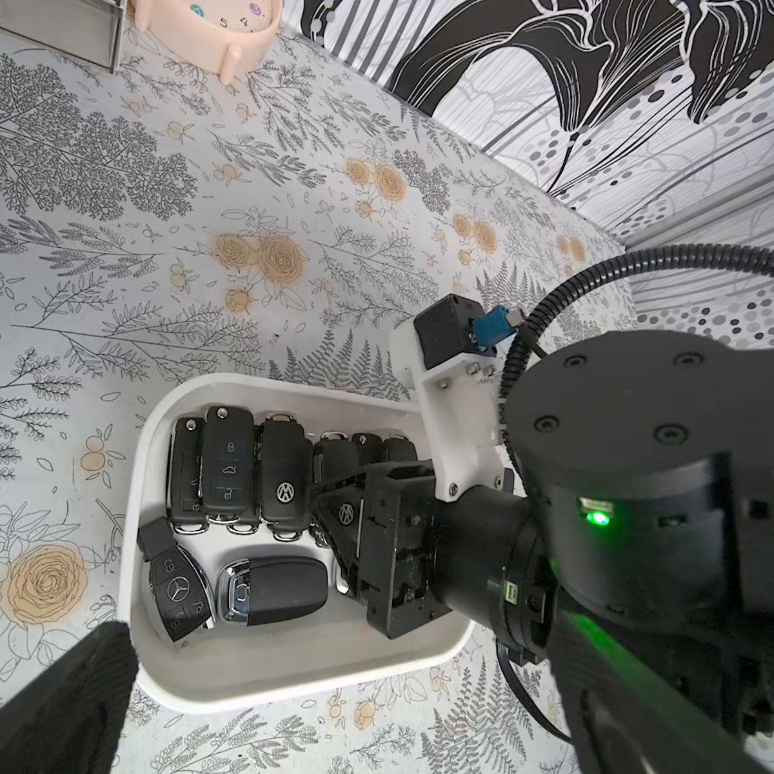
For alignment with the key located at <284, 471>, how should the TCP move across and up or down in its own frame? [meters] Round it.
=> Left 0.03 meters, down 0.09 meters
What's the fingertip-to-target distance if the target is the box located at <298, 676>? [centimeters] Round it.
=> 19 centimeters
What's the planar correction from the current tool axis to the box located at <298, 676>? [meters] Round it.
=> Left 0.02 meters, down 0.16 meters
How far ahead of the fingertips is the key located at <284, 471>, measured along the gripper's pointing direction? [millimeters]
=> 177 millimeters
